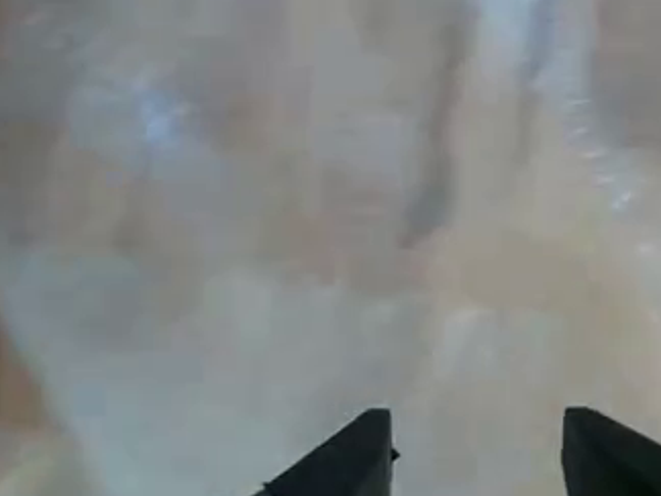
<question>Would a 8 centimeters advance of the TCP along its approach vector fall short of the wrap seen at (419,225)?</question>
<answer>yes</answer>
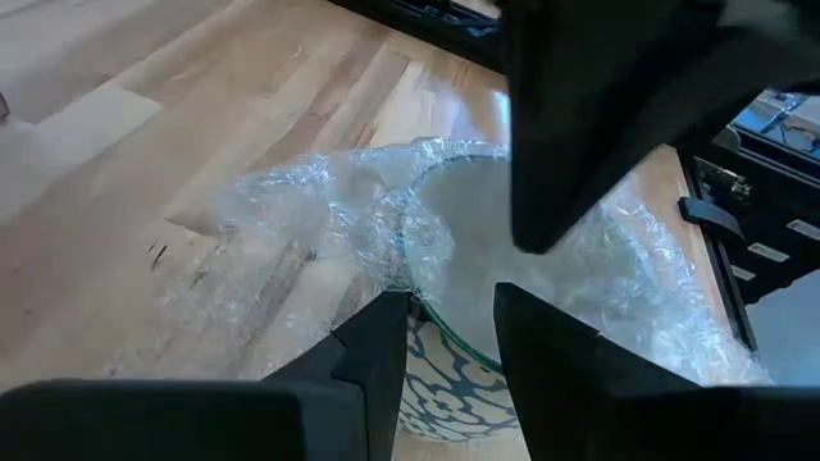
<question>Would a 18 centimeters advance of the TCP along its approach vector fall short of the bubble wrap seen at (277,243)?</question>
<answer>no</answer>
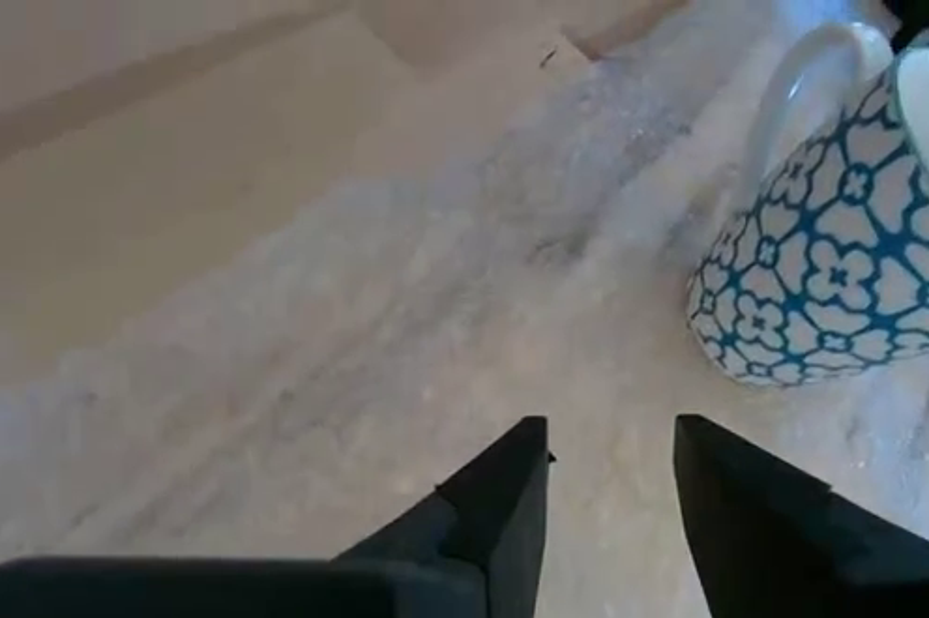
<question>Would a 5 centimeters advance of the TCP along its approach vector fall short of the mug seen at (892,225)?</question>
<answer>yes</answer>
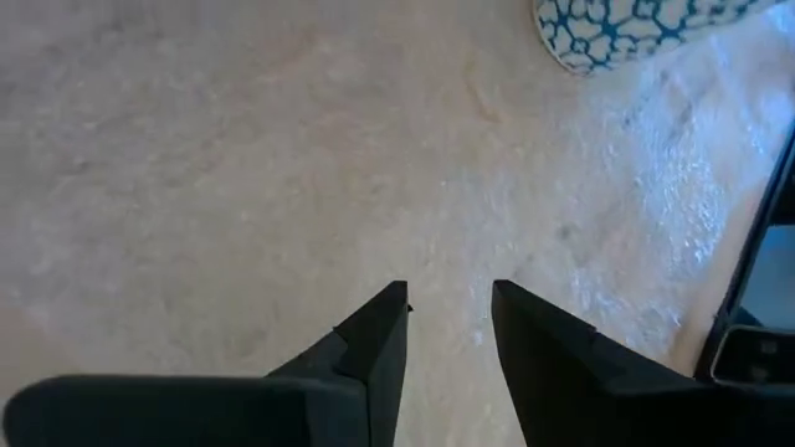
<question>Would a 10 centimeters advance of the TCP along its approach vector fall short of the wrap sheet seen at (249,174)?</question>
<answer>no</answer>
